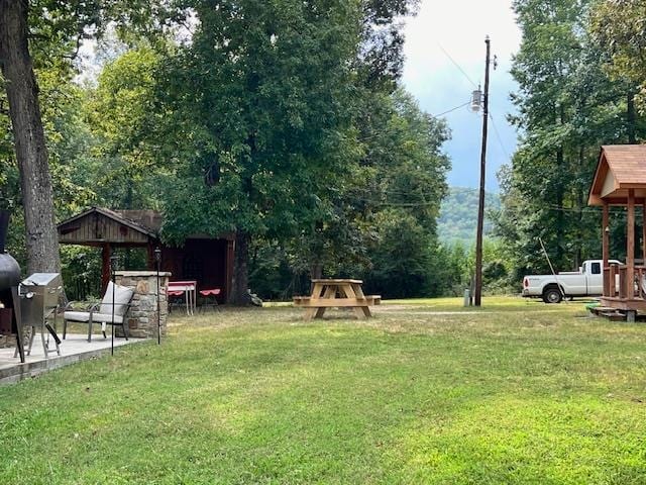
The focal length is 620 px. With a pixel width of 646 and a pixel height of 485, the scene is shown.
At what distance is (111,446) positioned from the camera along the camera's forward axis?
3744 mm

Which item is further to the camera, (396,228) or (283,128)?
(396,228)

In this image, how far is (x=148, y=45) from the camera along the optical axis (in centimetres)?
1988

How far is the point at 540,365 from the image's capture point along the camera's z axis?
604 centimetres

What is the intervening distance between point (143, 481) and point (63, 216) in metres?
25.1

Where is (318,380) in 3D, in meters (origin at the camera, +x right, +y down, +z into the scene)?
(-0.04, 1.19, 5.34)

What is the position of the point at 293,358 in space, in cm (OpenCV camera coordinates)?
(-32, 125, 665)

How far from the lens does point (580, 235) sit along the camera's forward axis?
92.4 ft

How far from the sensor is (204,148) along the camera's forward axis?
16391mm

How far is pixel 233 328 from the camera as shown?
10141 millimetres

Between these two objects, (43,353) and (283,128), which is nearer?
(43,353)

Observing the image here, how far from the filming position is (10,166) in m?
17.7

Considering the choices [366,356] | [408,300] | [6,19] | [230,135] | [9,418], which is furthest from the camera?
[408,300]

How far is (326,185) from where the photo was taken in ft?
62.2

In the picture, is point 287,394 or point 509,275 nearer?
point 287,394

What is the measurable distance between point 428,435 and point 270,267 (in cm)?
2515

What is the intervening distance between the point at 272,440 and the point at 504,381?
2376 millimetres

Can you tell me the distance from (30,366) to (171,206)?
9962 millimetres

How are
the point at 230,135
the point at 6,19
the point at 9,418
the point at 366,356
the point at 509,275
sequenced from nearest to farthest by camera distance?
the point at 9,418, the point at 366,356, the point at 6,19, the point at 230,135, the point at 509,275

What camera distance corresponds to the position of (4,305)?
6.38 meters

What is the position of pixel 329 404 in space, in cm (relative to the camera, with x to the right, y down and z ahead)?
(5, 118, 448)

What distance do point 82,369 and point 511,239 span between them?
3141 cm

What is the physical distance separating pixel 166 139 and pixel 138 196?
12.1 metres
